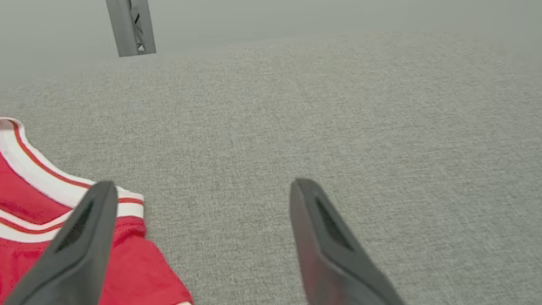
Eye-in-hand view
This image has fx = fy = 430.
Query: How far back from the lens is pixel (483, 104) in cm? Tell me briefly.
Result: The camera is separated from pixel (483, 104) by 33.9 cm.
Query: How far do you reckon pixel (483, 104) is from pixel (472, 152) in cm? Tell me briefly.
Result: The distance separating pixel (483, 104) and pixel (472, 152) is roughly 6.9 cm.
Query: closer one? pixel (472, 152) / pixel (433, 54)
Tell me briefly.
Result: Weighing pixel (472, 152) against pixel (433, 54) for camera distance, the nearer is pixel (472, 152).
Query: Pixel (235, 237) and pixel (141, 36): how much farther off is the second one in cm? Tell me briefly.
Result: Relative to the camera, pixel (141, 36) is deeper than pixel (235, 237) by 50.6 cm.
